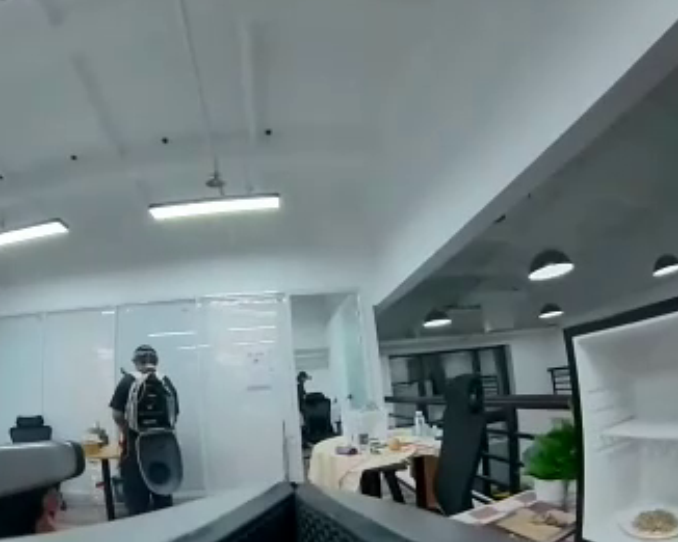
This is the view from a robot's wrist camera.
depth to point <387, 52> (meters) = 2.59
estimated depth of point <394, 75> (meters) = 2.81
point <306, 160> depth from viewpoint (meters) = 3.64
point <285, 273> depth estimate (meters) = 3.93
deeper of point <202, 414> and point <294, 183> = point <294, 183>
